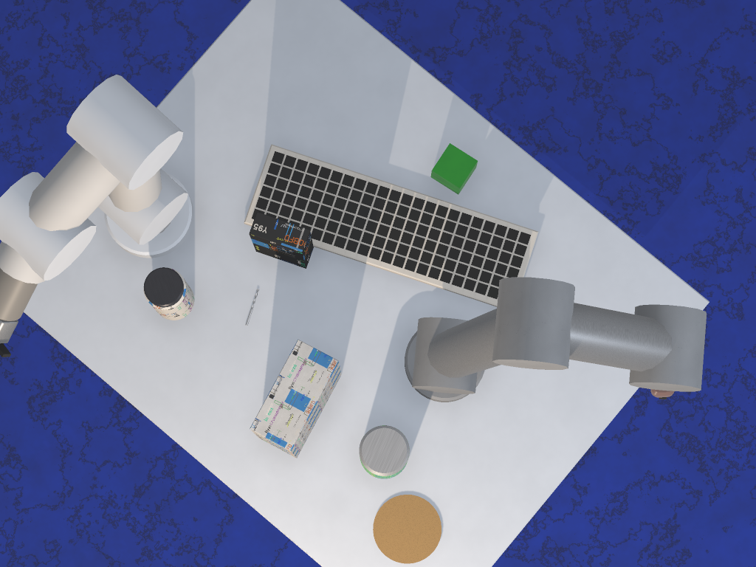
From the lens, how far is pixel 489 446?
2.84m

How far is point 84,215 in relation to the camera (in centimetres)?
250.8

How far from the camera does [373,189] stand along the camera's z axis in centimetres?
287.9

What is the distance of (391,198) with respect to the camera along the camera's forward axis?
2877 mm

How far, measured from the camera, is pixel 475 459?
2837 mm

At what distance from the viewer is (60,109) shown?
12.422 feet

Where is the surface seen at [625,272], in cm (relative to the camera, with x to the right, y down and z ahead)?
(38.1, -1.8, 287.8)

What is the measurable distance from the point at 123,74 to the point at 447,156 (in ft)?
3.79

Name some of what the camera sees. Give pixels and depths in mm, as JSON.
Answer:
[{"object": "keyboard", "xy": [392, 226], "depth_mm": 2874}, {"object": "box", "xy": [281, 240], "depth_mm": 2719}]

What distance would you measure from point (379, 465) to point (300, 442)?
122 mm

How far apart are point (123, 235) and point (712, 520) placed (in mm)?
1433

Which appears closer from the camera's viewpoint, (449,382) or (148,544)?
(449,382)

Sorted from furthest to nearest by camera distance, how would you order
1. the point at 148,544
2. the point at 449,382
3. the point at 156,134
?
the point at 148,544, the point at 449,382, the point at 156,134

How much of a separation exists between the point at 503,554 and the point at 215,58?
1252mm

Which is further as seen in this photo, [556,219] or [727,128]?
[727,128]

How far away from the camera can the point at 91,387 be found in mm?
3706

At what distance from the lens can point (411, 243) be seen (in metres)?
2.87

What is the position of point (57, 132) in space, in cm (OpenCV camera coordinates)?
(-64.6, -30.5, 378.0)
